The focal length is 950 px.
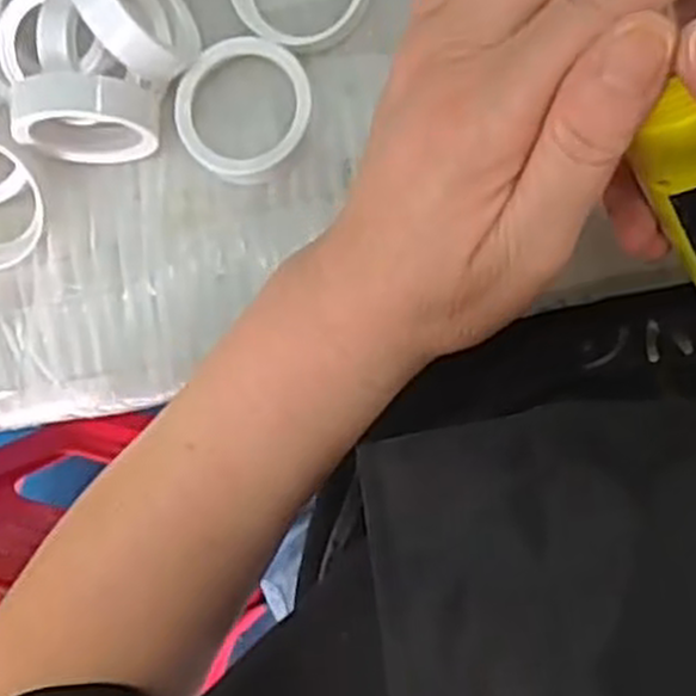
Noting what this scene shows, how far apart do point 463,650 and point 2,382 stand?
259 millimetres

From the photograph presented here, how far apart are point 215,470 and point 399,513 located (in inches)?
2.93

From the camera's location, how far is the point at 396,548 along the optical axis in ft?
0.791

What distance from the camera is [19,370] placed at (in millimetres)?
396

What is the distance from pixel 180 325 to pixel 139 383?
0.030 m

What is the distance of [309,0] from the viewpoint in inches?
14.50

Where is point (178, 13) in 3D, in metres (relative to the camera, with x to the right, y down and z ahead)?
(-0.064, -0.126, 0.369)

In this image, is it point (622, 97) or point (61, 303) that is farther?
point (61, 303)

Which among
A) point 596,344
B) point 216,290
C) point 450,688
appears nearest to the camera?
point 450,688

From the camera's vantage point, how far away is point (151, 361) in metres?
0.387

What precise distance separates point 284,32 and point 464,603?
0.782ft

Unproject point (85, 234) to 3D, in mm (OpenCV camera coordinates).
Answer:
(-105, -45, 385)

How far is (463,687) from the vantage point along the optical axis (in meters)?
0.204

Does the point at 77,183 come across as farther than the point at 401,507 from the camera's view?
Yes

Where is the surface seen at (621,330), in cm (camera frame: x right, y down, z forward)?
(12.4, -0.8, 42.6)

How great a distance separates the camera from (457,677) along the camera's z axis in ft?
0.677

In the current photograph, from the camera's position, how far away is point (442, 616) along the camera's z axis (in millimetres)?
221

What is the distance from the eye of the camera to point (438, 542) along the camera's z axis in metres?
0.239

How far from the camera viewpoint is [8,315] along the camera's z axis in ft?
1.293

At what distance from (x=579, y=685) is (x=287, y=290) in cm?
15.1

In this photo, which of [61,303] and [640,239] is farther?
[61,303]

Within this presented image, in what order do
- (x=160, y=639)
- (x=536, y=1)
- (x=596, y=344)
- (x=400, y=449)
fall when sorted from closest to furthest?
(x=536, y=1), (x=400, y=449), (x=160, y=639), (x=596, y=344)
